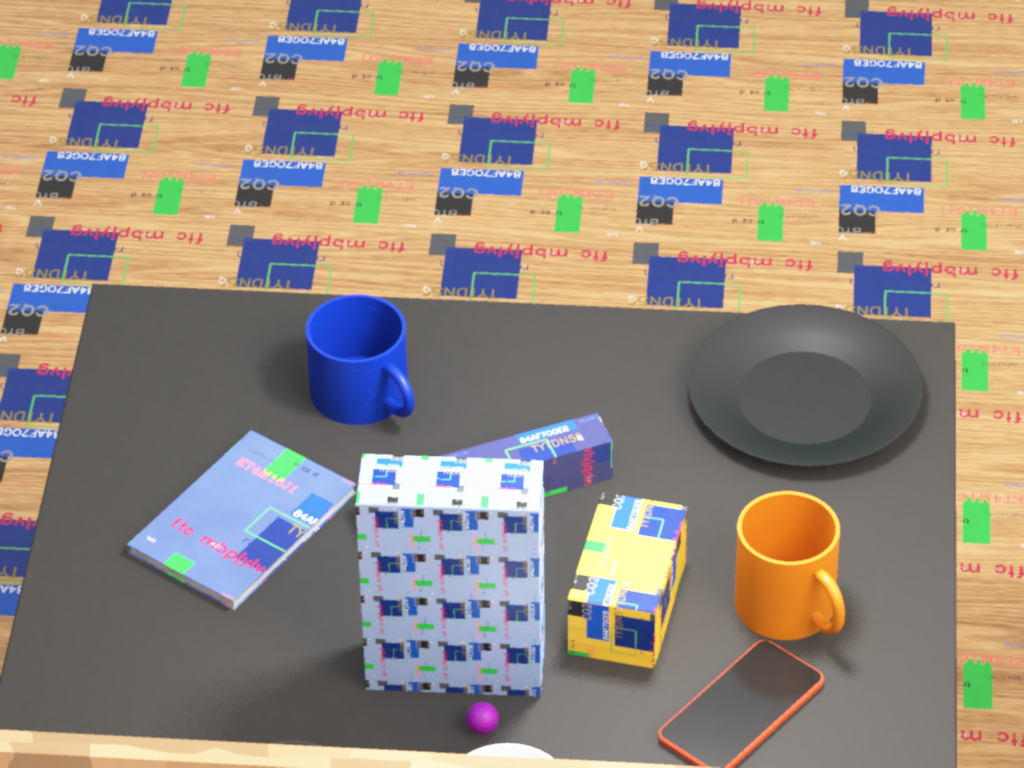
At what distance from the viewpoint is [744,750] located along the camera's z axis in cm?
319.1

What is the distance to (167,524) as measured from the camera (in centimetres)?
338.1

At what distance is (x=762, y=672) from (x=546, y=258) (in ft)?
4.589

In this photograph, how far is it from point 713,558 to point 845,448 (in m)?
0.171

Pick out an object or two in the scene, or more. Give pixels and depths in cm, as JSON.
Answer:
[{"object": "box", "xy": [452, 574], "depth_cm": 315.1}, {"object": "mug", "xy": [358, 360], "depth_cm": 343.2}]

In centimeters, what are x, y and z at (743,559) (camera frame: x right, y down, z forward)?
(19.3, 14.6, 325.6)

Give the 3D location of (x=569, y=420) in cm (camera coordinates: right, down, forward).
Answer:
(5.0, 3.2, 341.8)

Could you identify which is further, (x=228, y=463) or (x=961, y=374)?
(x=961, y=374)

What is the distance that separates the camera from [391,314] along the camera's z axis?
3.489 meters

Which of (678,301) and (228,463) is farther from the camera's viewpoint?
(678,301)

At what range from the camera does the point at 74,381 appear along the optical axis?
3.530 metres

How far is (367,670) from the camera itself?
3238 mm

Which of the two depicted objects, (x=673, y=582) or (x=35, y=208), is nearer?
(x=673, y=582)

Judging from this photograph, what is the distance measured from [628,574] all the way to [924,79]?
1704mm

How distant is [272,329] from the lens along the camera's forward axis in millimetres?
3576

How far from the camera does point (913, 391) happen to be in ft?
11.414

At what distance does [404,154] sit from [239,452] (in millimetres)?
1330

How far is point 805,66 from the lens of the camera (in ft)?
15.873
